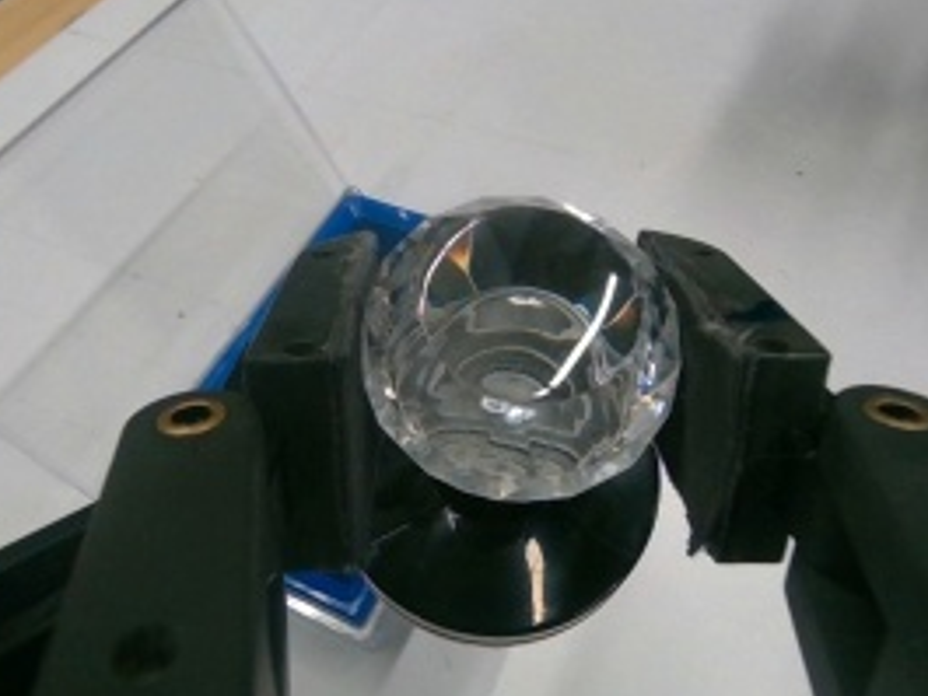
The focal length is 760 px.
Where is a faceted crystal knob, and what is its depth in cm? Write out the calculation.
Location: (474, 417)
Endpoints: (521, 201), (521, 498)
Apparent size = 498 − 201 = 297 px
True size ≈ 3.9 cm
Distance = focal length × true size / apparent size = 760 × 3.9 / 297 = 10.0 cm
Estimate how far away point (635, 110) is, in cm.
31.6
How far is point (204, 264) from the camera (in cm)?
28.6
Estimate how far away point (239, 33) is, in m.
0.240
